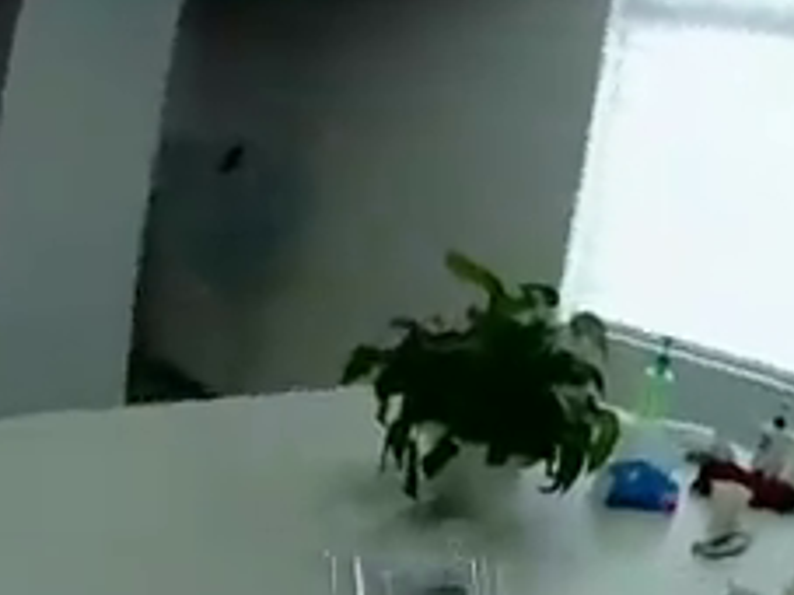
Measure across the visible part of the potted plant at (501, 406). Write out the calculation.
Physical size ~ 33.0 cm
Edges: (416, 320), (576, 481)
Size in the image = sqrt((576 - 416)**2 + (481 - 320)**2) = 227 px
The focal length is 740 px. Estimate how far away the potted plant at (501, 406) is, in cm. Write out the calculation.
Distance from the camera = focal length * physical size / size in the image = 740 * 33.0 / 227 = 107.6 cm
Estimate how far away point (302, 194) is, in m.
3.212
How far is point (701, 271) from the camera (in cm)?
234.5
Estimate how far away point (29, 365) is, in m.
2.729
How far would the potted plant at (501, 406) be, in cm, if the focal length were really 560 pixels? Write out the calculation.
Distance from the camera = focal length * physical size / size in the image = 560 * 33.0 / 227 = 81.4 cm
